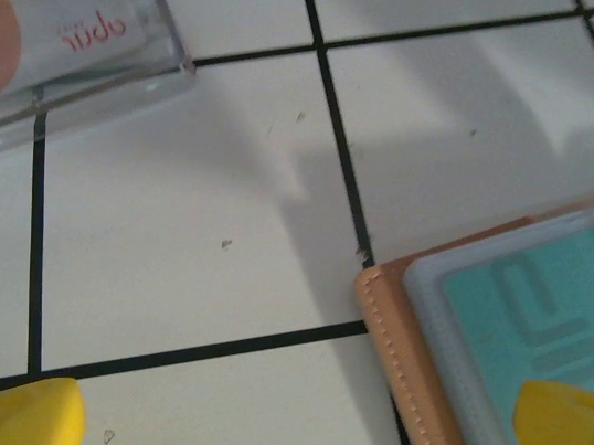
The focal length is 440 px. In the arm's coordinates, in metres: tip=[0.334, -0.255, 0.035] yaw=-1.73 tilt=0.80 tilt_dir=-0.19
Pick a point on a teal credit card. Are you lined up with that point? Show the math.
Teal credit card: at (541, 307)
Going straight down, the gripper lands at: (294, 401)
Offset right in the picture ~ 0.066 m
Offset up in the picture ~ 0.024 m
Picture right, in the arm's axes = (cos(yaw), sin(yaw)) = (cos(-1.73), sin(-1.73)) = (-0.159, -0.987)
Picture up, in the arm's axes = (-sin(yaw), cos(yaw)) = (0.987, -0.159)
Move = offset right * picture right + offset up * picture up = 0.066 * (-0.159, -0.987) + 0.024 * (0.987, -0.159) = (0.013, -0.069) m
Target = tip + move = (0.334, -0.255) + (0.013, -0.069) = (0.347, -0.324) m
Length of the move = sqrt(0.013**2 + (-0.069)**2) = 0.070 m
Lined up (within 0.02 m)? 0.070 >= 0.02, so no
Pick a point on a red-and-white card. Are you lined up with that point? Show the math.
Red-and-white card: at (41, 43)
Going straight down, the gripper lands at: (294, 401)
Offset right in the picture ~ -0.081 m
Offset up in the picture ~ 0.106 m
Picture right, in the arm's axes = (cos(yaw), sin(yaw)) = (cos(-1.73), sin(-1.73)) = (-0.159, -0.987)
Picture up, in the arm's axes = (-sin(yaw), cos(yaw)) = (0.987, -0.159)
Move = offset right * picture right + offset up * picture up = -0.081 * (-0.159, -0.987) + 0.106 * (0.987, -0.159) = (0.118, 0.063) m
Target = tip + move = (0.334, -0.255) + (0.118, 0.063) = (0.452, -0.192) m
Length of the move = sqrt(0.118**2 + 0.063**2) = 0.134 m
Lined up (within 0.02 m)? 0.134 >= 0.02, so no
